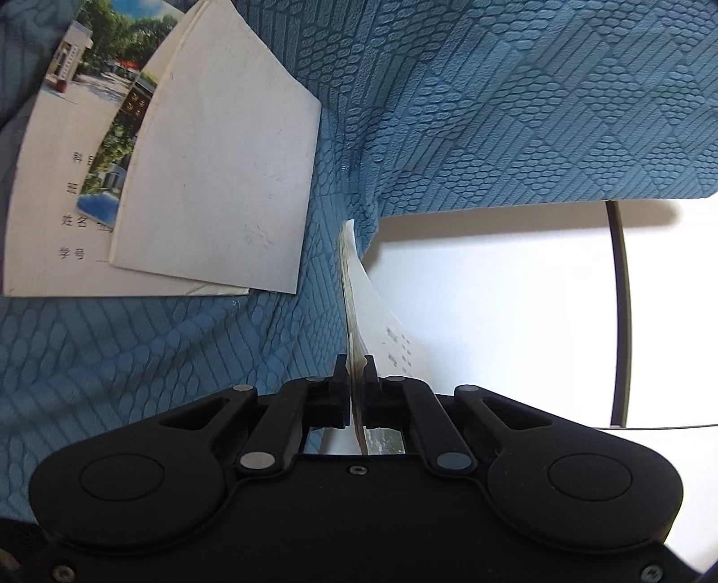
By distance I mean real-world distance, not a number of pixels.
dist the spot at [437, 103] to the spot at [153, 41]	23.0 cm.
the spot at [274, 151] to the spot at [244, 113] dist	4.2 cm.
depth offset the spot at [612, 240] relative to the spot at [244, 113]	15.7 cm.
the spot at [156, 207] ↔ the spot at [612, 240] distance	51.5 cm.
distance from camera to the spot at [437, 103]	25.5 cm.
